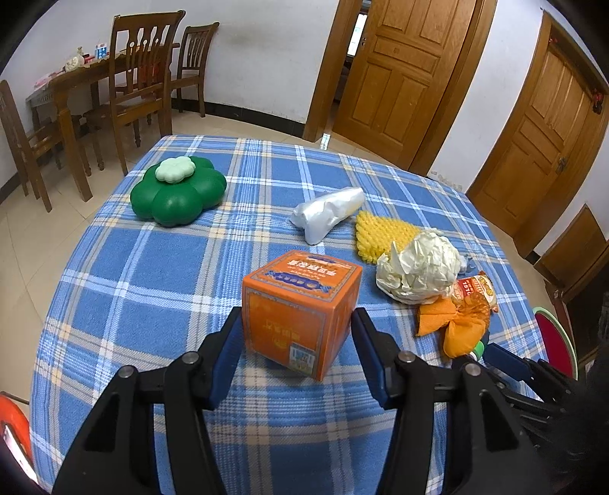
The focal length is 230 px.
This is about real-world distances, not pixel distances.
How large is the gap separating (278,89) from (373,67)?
31.06 inches

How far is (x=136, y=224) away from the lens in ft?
0.573

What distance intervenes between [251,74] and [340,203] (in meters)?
1.866

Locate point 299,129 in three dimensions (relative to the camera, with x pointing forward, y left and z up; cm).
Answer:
(165.3, 1.7, 95.7)

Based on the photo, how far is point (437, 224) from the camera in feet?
0.898

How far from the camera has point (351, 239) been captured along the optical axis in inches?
8.55

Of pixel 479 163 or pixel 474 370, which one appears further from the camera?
pixel 479 163

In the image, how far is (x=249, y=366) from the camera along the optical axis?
0.128 metres

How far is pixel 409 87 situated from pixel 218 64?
154.4 cm

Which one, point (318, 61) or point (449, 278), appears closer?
point (449, 278)

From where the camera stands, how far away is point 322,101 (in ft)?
4.705

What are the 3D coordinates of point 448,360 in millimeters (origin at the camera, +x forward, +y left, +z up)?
(151, -121, -89)

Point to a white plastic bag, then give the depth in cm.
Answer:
(327, 213), 19.5 cm

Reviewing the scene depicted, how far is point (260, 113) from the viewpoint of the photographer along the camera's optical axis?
64.73 inches

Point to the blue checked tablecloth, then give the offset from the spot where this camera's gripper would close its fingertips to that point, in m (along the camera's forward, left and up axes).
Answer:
(152, 274), offset (0.019, 0.112, 0.018)

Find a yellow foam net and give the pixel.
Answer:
(381, 232)

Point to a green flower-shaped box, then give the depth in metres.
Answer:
[175, 194], 0.172 metres

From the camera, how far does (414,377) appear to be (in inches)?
2.54

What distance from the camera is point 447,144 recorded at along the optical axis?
1.271 m

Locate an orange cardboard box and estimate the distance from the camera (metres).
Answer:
(301, 305), 0.092 metres

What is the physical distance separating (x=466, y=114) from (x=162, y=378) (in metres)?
1.788

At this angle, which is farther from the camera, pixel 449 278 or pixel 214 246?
pixel 214 246
